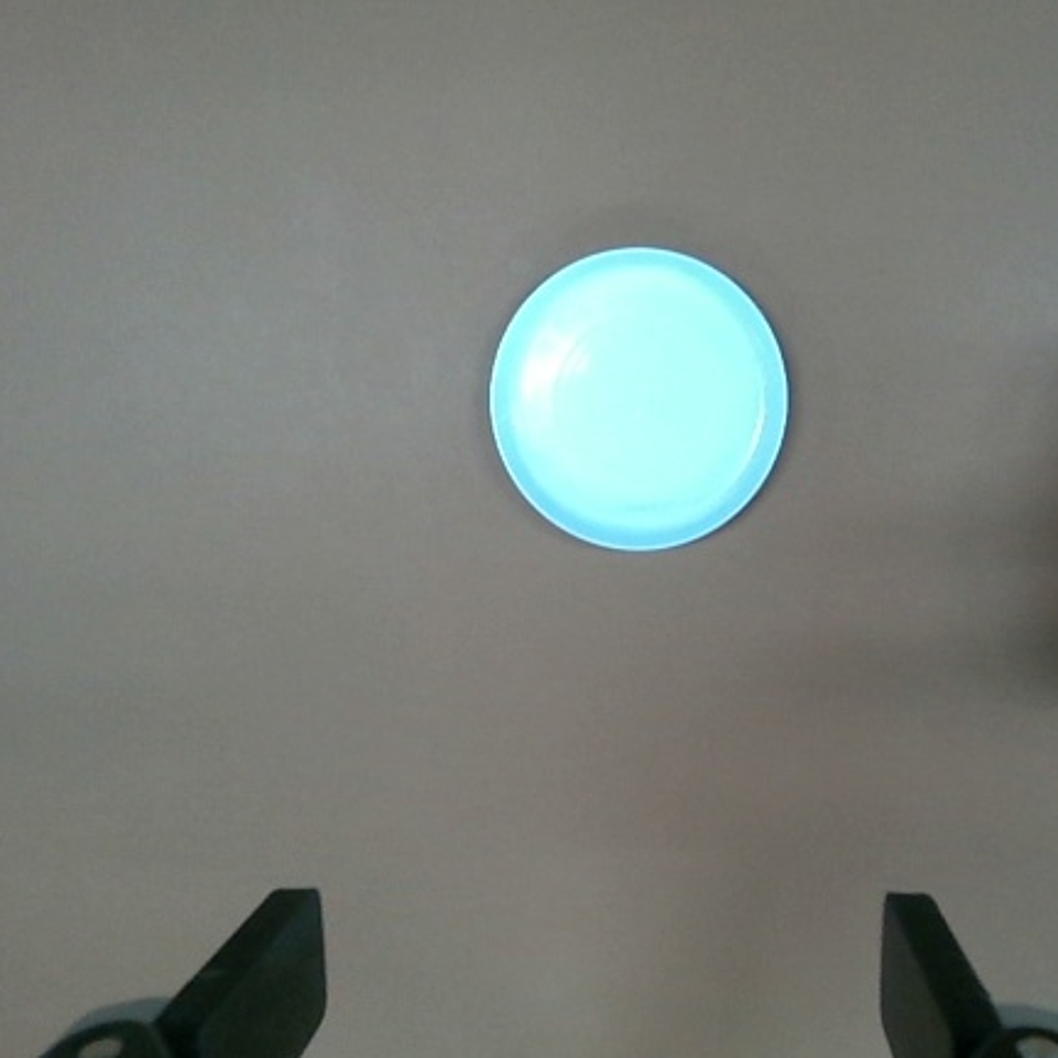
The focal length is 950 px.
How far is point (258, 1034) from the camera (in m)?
0.128
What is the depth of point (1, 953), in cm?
68.5
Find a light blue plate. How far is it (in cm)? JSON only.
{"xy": [640, 395], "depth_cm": 60.0}
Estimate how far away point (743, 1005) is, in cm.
68.0
